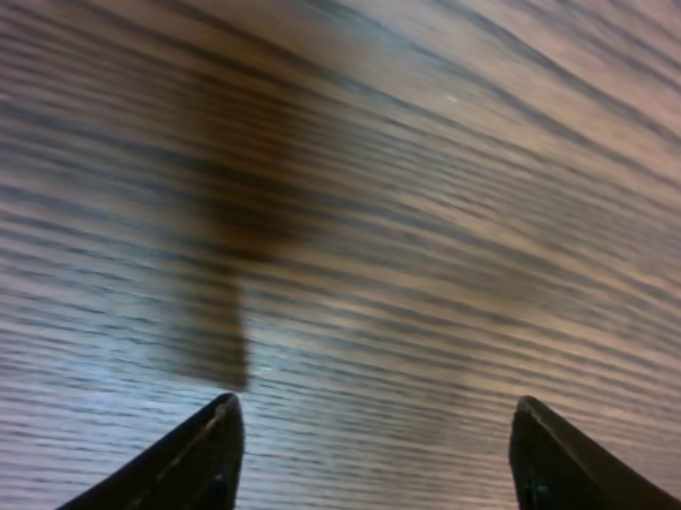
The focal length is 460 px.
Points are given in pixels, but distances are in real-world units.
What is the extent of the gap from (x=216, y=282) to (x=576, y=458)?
7.3cm

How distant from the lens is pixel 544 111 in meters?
0.096

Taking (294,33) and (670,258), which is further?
(670,258)

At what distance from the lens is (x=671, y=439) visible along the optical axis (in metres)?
0.142

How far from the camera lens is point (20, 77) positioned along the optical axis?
8.1cm

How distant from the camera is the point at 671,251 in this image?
0.376 feet

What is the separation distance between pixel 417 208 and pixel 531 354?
0.177 feet

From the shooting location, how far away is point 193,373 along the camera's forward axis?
0.106 m

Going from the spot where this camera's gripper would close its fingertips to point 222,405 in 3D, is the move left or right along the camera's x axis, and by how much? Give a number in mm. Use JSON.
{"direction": "left", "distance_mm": 29}

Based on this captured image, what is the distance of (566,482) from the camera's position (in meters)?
0.066

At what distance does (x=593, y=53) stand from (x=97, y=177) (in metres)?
0.103

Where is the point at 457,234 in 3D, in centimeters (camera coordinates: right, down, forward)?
(2.7, -0.5, 10.3)

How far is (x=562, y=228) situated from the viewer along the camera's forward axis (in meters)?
0.107

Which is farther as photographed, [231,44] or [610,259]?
[610,259]

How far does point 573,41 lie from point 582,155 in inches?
0.97

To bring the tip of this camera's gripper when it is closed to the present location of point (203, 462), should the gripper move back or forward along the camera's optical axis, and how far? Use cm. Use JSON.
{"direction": "back", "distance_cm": 1.9}

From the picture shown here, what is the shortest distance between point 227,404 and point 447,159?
0.066m

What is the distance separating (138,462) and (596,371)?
117 millimetres

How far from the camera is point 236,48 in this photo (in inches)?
3.29

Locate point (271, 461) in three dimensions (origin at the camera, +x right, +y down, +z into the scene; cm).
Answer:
(-1.7, 5.2, 11.8)

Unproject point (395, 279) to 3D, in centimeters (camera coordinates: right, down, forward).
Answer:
(1.3, 0.6, 10.5)

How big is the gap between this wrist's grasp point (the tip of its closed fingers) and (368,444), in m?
0.031

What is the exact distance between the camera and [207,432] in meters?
0.078

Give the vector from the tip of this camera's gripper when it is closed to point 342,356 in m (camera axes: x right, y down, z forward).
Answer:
(-0.007, -0.010, 0.016)

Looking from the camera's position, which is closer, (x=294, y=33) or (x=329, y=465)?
(x=294, y=33)
